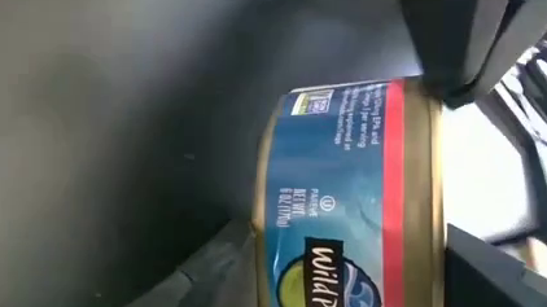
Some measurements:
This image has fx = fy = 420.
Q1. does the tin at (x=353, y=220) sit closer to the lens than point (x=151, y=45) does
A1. yep

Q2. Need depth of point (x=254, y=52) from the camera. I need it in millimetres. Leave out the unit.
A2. 212

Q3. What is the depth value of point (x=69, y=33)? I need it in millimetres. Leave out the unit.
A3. 148

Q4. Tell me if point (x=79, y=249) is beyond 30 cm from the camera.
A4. nope

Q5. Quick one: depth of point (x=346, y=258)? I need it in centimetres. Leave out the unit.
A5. 8.7

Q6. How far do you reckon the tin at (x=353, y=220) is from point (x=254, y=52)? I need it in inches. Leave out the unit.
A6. 5.6

